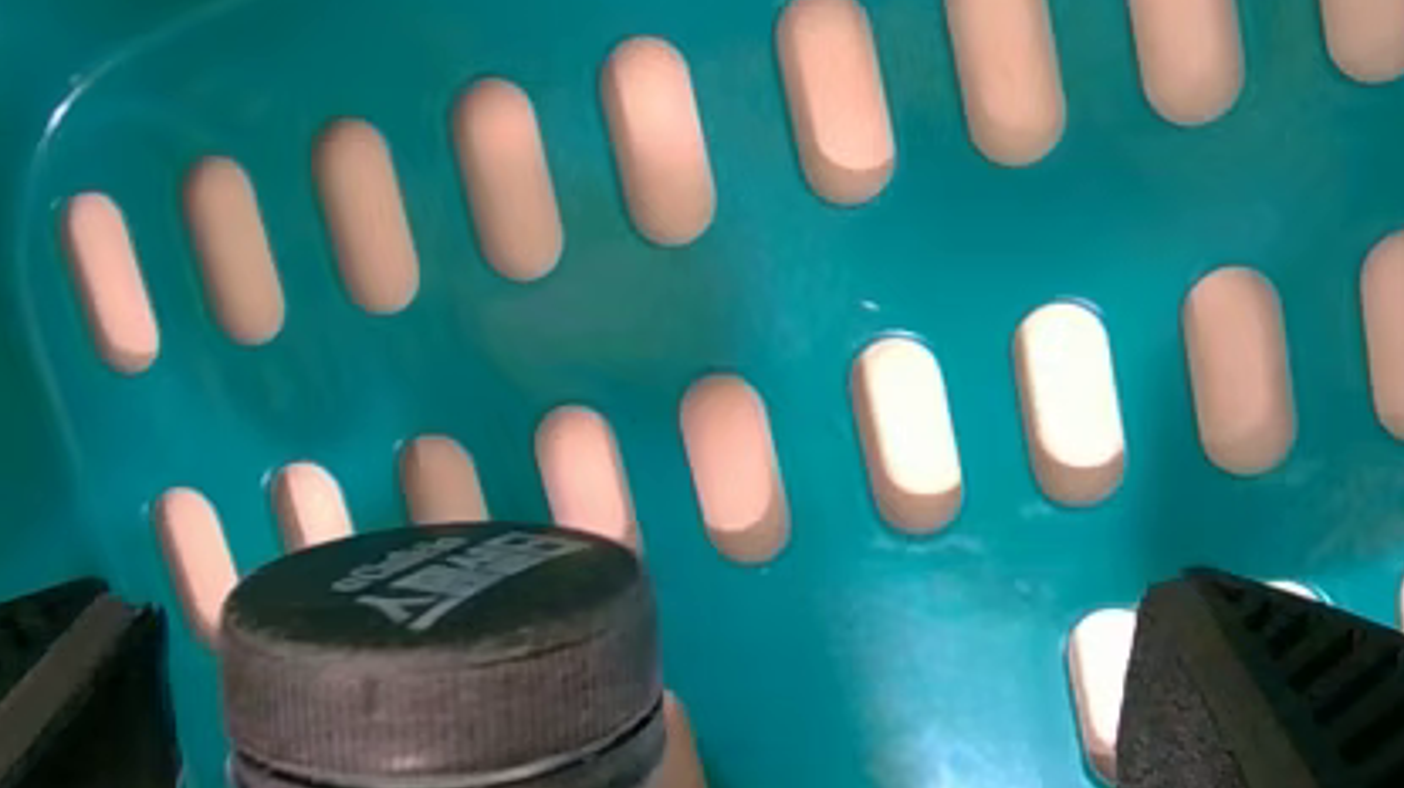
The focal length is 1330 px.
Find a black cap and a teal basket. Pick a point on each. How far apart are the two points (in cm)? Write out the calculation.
Black cap: pixel (441, 688), depth ≈ 10.7 cm
Teal basket: pixel (55, 164), depth ≈ 15.7 cm
Offset in the image plane ≈ 8.1 cm
Depth offset = 15.7 − 10.7 = 5.0 cm
Total distance = √(offset in the image plane² + depth offset²) = √(8.1² + 5.0²) = 9.5 cm
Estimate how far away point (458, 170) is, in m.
0.151
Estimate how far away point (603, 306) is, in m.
0.152
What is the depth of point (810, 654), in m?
0.158
